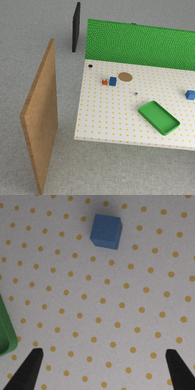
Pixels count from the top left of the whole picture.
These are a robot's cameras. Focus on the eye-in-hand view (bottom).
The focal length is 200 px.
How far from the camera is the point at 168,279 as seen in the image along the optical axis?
1.041ft

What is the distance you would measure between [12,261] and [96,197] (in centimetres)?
18.9

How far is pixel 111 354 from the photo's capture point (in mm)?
328

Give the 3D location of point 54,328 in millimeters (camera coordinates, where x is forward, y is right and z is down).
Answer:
(351, -73, 61)

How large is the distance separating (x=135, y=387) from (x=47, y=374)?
0.487ft

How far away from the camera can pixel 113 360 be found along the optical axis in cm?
32.6

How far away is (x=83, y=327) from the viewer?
34.1 centimetres

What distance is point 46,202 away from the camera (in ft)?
1.22

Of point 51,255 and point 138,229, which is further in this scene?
point 51,255

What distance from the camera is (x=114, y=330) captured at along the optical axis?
330 millimetres

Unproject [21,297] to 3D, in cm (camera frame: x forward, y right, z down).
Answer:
(36.9, -13.4, 1.0)

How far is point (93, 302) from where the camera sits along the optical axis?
34.0 cm

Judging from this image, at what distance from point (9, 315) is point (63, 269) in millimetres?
128

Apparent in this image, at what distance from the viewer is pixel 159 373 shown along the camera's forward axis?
1.017ft

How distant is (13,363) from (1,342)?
0.04m

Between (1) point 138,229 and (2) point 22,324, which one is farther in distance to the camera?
(2) point 22,324
